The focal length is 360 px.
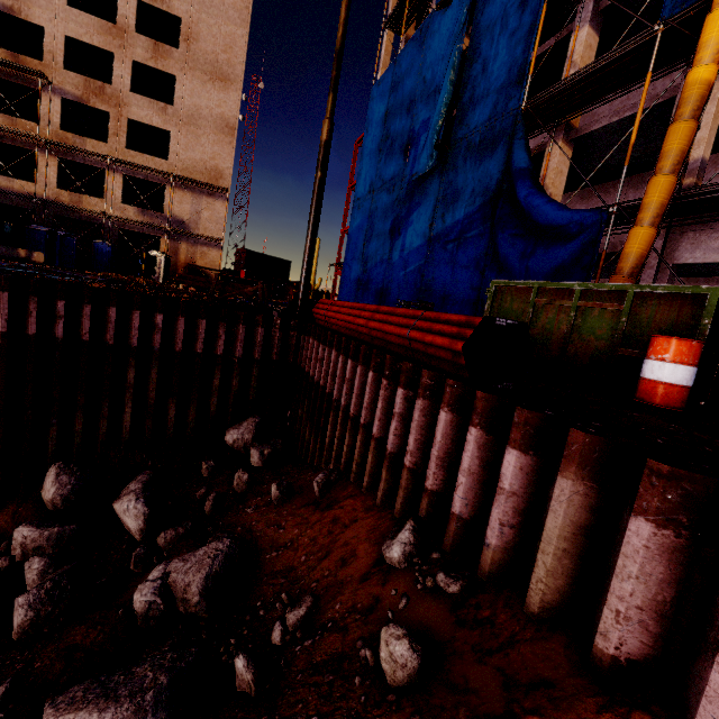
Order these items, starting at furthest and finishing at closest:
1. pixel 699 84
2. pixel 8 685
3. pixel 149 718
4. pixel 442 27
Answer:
pixel 442 27
pixel 699 84
pixel 8 685
pixel 149 718

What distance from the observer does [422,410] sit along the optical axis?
432cm

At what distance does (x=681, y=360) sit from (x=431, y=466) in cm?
351

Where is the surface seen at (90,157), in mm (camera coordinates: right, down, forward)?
(-19658, -14733, 26266)

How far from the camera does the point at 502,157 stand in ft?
40.3

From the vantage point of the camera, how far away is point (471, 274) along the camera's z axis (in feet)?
43.1

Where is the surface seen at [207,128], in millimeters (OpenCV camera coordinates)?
(-12174, -18463, 28750)

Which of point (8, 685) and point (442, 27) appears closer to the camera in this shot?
point (8, 685)

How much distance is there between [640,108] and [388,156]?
15.2m

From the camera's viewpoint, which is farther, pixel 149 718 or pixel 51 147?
pixel 51 147

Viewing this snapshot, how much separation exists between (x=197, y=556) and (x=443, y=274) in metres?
12.9

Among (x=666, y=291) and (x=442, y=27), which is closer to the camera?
(x=666, y=291)

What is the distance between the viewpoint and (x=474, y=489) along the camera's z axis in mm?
3441

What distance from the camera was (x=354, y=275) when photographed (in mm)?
24391

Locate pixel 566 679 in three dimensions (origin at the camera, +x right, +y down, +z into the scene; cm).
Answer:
(129, 199, 224)

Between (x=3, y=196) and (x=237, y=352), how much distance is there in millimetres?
28424

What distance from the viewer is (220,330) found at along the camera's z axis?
961cm

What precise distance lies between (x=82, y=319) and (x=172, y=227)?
22.6m

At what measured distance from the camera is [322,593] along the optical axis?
4266 mm

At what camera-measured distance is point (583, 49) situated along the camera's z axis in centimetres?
1191

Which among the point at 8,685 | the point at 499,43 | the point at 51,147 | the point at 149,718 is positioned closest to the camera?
the point at 149,718

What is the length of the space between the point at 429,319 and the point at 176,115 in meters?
33.1

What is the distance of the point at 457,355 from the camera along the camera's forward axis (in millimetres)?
4125
